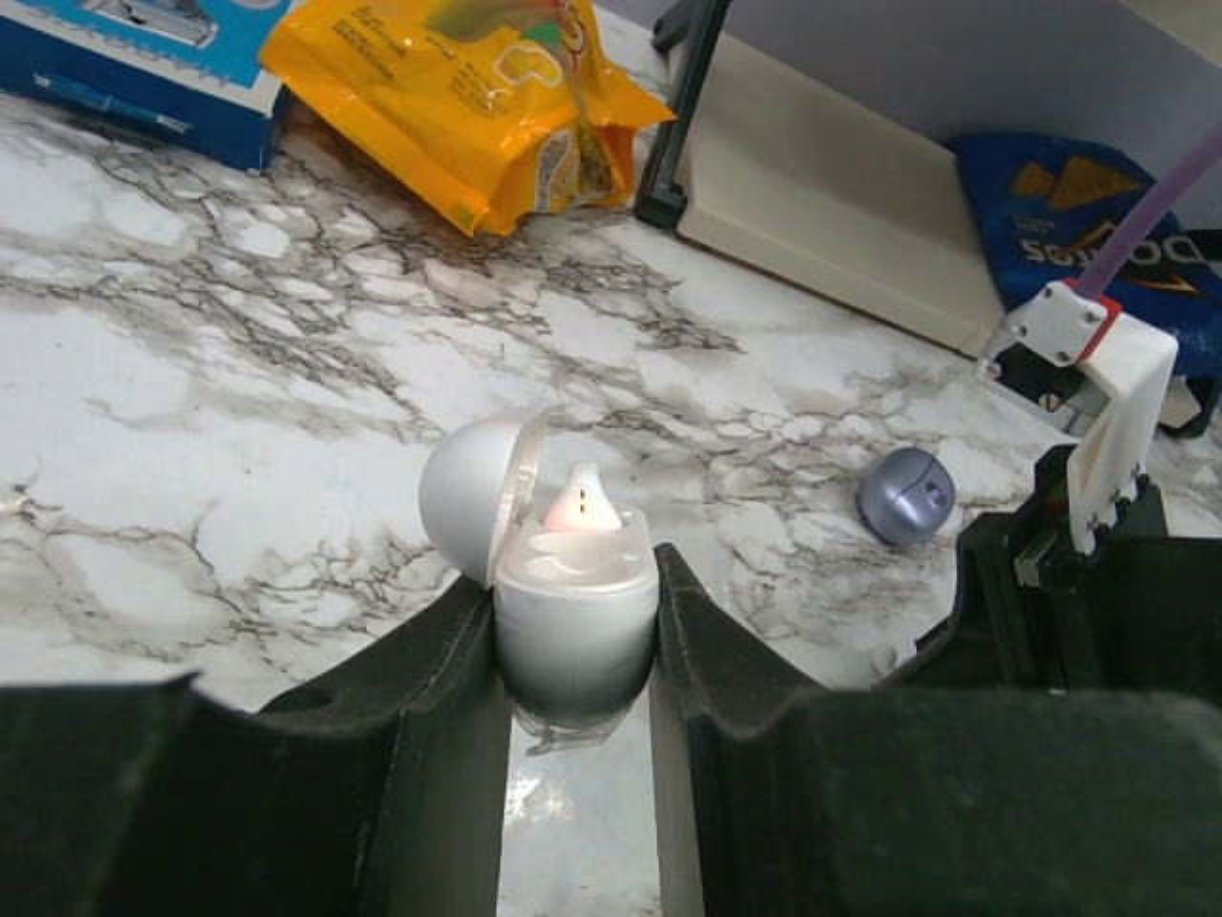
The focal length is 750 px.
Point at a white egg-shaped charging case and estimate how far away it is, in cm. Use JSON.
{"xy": [569, 574], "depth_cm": 10.4}
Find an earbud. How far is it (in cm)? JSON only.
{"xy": [583, 507], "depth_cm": 13.1}
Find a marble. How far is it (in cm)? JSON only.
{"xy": [239, 354], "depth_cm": 29.7}
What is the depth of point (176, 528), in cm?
25.3
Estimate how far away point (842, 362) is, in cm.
47.4
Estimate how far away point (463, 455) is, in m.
0.104
